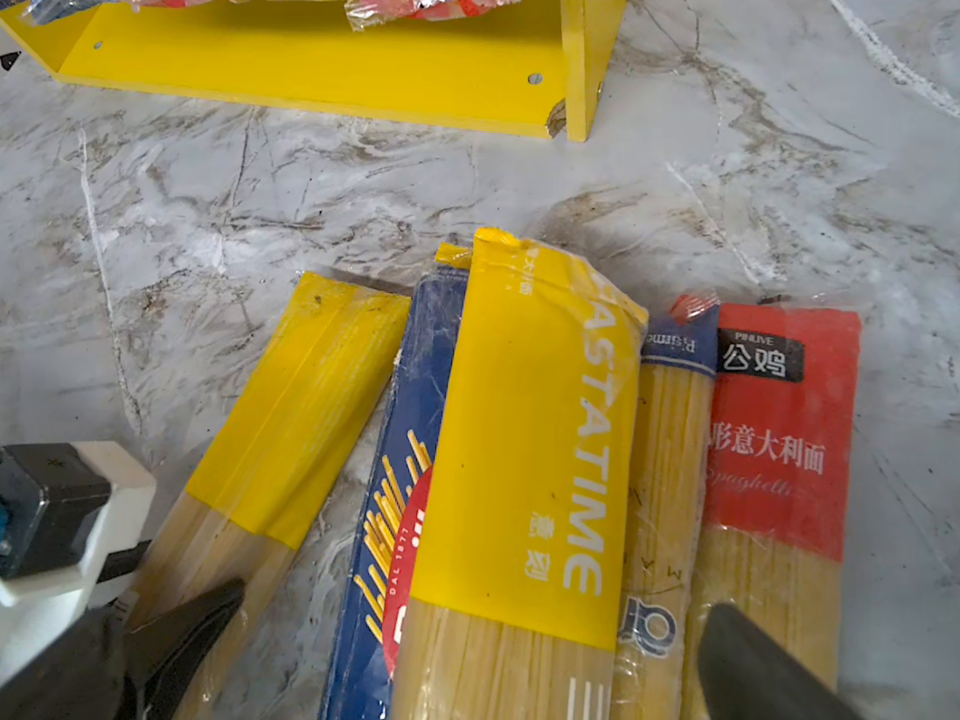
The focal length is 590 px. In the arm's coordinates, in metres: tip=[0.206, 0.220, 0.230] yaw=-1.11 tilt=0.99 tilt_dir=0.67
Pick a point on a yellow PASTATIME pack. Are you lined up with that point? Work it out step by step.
Yellow PASTATIME pack: pixel (530, 462)
Where the gripper would land if lowered straight down: (521, 635)
Error right in the image ≈ 0.009 m
Error up in the image ≈ 0.056 m
Image right, in the arm's axes = (cos(yaw), sin(yaw)) = (cos(-1.11), sin(-1.11)) = (0.445, -0.896)
Image up, in the arm's axes = (-sin(yaw), cos(yaw)) = (0.896, 0.445)
Move = error right × image right + error up × image up = 0.009 × (0.445, -0.896) + 0.056 × (0.896, 0.445) = (0.054, 0.017) m
Goal = tip + move = (0.206, 0.220) + (0.054, 0.017) = (0.260, 0.237) m
Distance to move = √(0.054² + 0.017²) = 0.057 m
Lined up (within 0.02 m)? 0.057 ≥ 0.02, so no
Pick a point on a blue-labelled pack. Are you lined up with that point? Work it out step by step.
Blue-labelled pack: pixel (665, 473)
Where the gripper would land if lowered straight down: (521, 635)
Error right in the image ≈ 0.061 m
Error up in the image ≈ 0.056 m
Image right, in the arm's axes = (cos(yaw), sin(yaw)) = (cos(-1.11), sin(-1.11)) = (0.445, -0.896)
Image up, in the arm's axes = (-sin(yaw), cos(yaw)) = (0.896, 0.445)
Move = error right × image right + error up × image up = 0.061 × (0.445, -0.896) + 0.056 × (0.896, 0.445) = (0.077, -0.030) m
Goal = tip + move = (0.206, 0.220) + (0.077, -0.030) = (0.283, 0.190) m
Distance to move = √(0.077² + (-0.030)²) = 0.083 m
Lined up (within 0.02 m)? 0.083 ≥ 0.02, so no
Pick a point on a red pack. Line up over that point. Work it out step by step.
Red pack: pixel (779, 453)
Where the gripper would land if lowered straight down: (521, 635)
Error right in the image ≈ 0.109 m
Error up in the image ≈ 0.063 m
Image right, in the arm's axes = (cos(yaw), sin(yaw)) = (cos(-1.11), sin(-1.11)) = (0.445, -0.896)
Image up, in the arm's axes = (-sin(yaw), cos(yaw)) = (0.896, 0.445)
Move = error right × image right + error up × image up = 0.109 × (0.445, -0.896) + 0.063 × (0.896, 0.445) = (0.105, -0.070) m
Goal = tip + move = (0.206, 0.220) + (0.105, -0.070) = (0.311, 0.150) m
Distance to move = √(0.105² + (-0.070)²) = 0.126 m
Lined up before the move (within 0.02 m)? 0.126 ≥ 0.02, so no
